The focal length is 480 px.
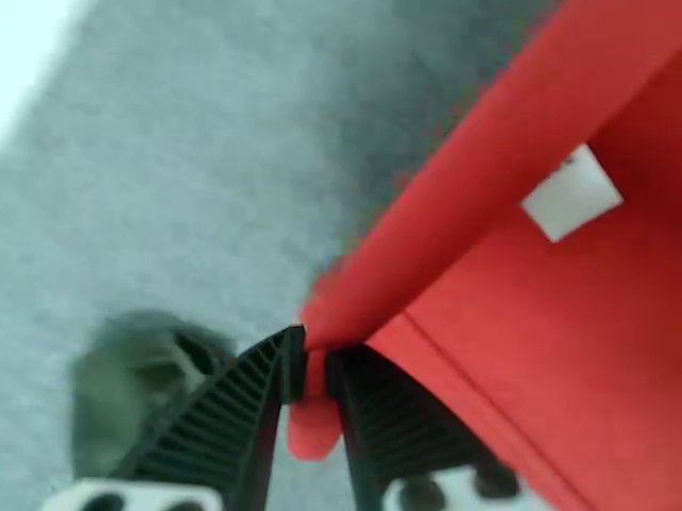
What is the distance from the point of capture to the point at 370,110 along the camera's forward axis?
179 mm

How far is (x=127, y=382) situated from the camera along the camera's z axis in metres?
0.214

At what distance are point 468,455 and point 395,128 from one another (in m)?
0.125

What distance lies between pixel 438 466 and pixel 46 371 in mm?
224

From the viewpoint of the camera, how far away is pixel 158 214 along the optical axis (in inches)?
8.15

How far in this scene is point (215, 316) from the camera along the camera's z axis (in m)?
0.211

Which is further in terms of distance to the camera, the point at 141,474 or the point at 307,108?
the point at 307,108

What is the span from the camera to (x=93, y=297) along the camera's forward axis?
0.223m

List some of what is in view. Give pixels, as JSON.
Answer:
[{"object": "red shirt", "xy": [502, 298]}]

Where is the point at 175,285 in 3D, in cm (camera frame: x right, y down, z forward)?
(-6.8, 1.5, 21.2)

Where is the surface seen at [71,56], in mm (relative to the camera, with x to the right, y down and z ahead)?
(-106, -79, 199)

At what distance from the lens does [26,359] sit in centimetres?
24.0

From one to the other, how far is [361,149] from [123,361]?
13.8 cm

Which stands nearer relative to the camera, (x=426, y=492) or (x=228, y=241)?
(x=426, y=492)

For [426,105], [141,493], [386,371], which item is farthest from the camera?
[426,105]

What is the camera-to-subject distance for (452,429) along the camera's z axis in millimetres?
88

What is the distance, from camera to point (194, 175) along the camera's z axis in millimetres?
200

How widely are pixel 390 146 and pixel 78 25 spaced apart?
0.134 meters
